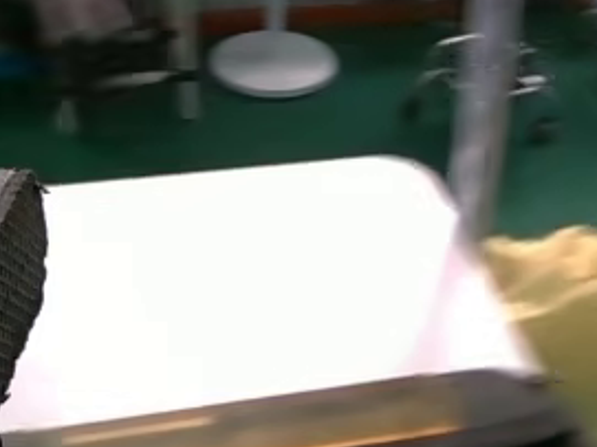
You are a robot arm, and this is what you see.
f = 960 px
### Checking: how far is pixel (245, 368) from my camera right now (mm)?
639

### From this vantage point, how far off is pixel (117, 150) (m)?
2.309

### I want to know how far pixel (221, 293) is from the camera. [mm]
697

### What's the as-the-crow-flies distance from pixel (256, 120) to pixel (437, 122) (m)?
0.467

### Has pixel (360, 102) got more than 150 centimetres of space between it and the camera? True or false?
True.

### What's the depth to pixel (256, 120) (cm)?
244.1

